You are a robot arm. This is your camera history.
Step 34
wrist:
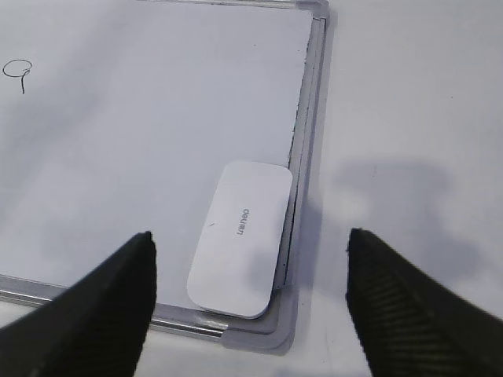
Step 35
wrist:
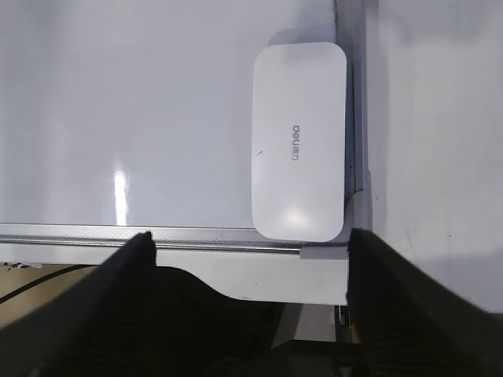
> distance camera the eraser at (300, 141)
About 11.0 inches.
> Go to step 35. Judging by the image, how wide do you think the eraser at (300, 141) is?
About 2.7 inches.
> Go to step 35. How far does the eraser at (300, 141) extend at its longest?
About 5.7 inches.
